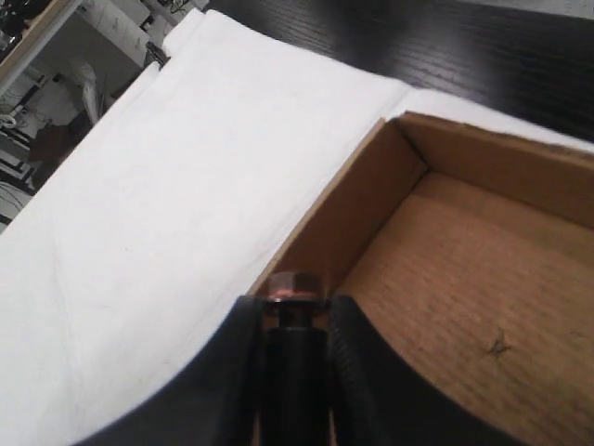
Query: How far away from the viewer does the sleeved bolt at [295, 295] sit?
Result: about 10.8 cm
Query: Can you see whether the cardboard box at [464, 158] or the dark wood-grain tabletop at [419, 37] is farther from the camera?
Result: the dark wood-grain tabletop
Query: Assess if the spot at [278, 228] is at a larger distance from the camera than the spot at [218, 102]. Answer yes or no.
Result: no
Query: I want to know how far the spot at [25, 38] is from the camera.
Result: about 141.8 cm
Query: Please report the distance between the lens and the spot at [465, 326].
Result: about 18.4 cm
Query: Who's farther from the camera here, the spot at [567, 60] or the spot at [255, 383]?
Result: the spot at [567, 60]
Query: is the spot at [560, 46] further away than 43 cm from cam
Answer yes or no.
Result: no
